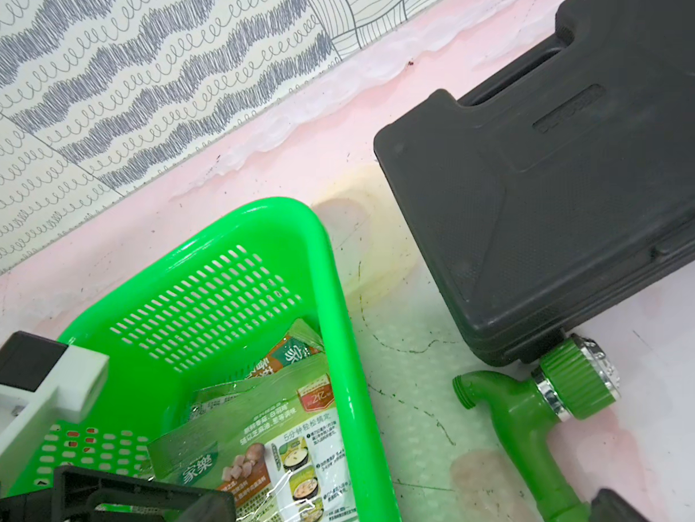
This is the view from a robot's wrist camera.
### Should the robot move its gripper left or right to get away from the black case at (691, 112)? Answer in JSON.
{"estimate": "left"}

### If the gripper were moved to the right, would it end up farther from the green packet at (260, 449)? Answer in JSON.
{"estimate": true}

### Quick one: is the green plastic tap at (569, 387) closer to the lens than the basket at (184, 327), or farther? Answer in JSON.
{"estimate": "closer"}

### To end up at the green plastic tap at (569, 387), should the basket at (184, 327) be nudged left or right? Answer in JSON.
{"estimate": "right"}

### In the picture, does the path from the green packet at (260, 449) to the black case at (691, 112) go down or up? Answer in JSON.
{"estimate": "up"}

### hey, quick one: if someone slid the black case at (691, 112) over to the basket at (184, 327), would it be getting closer to the camera or farther from it? Answer in JSON.
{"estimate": "farther"}

### In screen terms, is the basket at (184, 327) up or down from the green packet at (260, 449)? Answer in JSON.
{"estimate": "up"}

